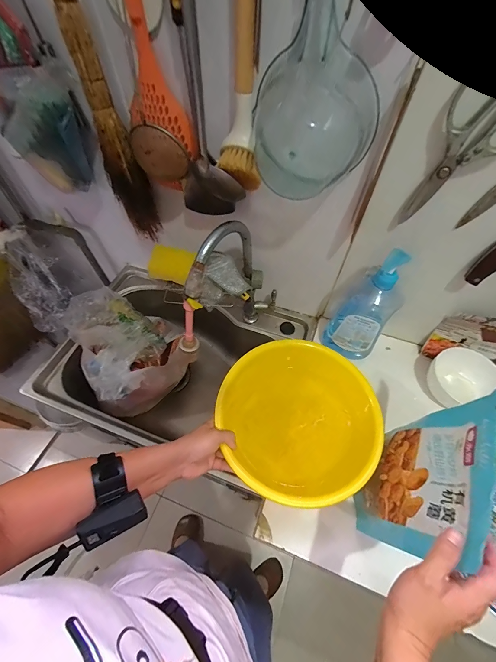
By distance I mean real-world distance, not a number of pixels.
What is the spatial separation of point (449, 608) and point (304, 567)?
102.8 cm

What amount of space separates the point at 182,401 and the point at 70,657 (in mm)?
649

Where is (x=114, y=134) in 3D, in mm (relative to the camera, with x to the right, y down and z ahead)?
(-209, -305, 441)

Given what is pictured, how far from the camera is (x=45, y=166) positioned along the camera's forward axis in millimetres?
486

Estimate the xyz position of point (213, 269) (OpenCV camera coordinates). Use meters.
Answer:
(-0.066, -0.114, 0.529)

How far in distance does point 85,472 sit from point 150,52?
544mm

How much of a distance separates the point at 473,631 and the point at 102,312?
2.959 ft

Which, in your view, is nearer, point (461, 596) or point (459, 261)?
point (461, 596)

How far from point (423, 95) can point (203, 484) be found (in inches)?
56.60

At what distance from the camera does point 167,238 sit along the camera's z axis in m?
0.635

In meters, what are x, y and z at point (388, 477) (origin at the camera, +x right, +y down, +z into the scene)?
(0.216, 0.228, 0.419)

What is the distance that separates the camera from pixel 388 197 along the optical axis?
42.6 cm

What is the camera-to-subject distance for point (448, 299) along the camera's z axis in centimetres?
56.6

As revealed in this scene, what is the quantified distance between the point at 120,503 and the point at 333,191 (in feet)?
1.735

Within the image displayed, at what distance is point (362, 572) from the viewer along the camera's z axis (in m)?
0.438

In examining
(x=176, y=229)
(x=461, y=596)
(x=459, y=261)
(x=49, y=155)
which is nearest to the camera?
(x=461, y=596)

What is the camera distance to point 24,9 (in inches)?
14.32

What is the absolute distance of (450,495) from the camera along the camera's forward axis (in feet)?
1.088

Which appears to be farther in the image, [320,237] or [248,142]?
[320,237]

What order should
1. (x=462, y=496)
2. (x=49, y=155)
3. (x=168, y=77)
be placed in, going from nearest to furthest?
(x=462, y=496) → (x=168, y=77) → (x=49, y=155)

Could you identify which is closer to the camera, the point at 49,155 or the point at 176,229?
the point at 49,155

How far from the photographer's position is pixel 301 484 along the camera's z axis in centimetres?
49.7

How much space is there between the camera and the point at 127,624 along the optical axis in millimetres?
215
